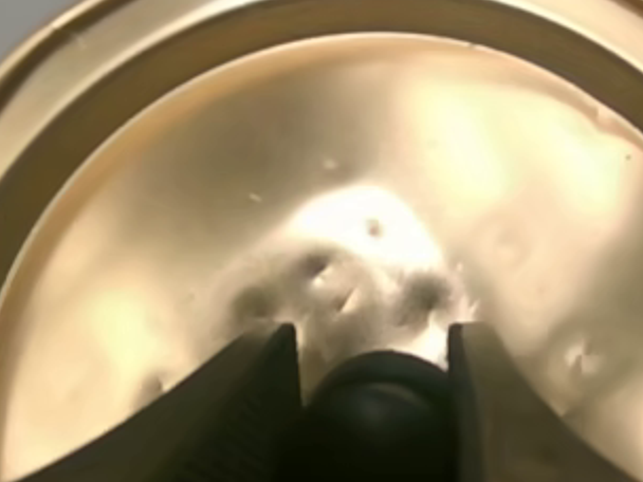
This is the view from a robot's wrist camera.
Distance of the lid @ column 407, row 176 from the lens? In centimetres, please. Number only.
14.3
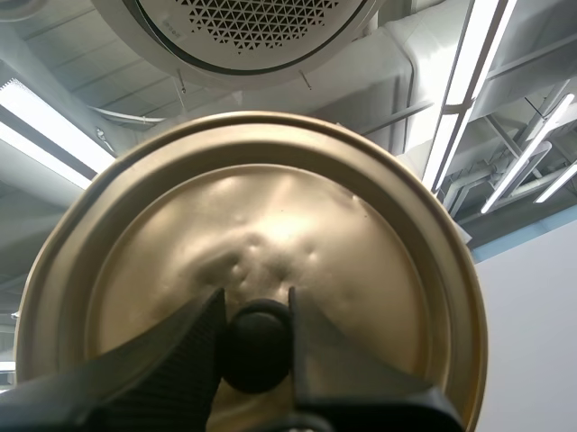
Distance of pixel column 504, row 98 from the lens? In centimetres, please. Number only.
209.4
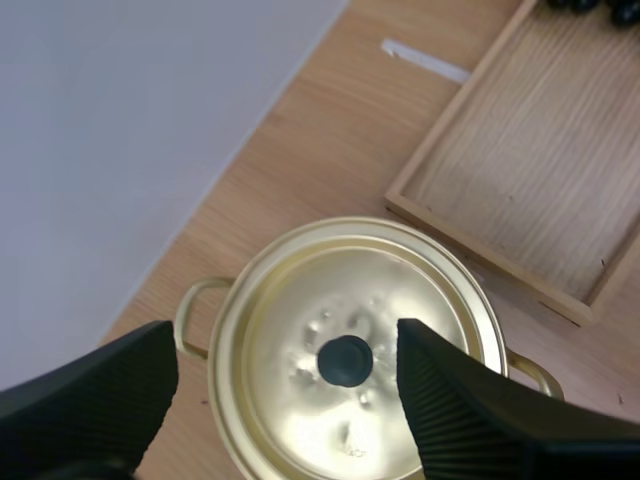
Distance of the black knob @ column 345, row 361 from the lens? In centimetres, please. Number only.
19.4
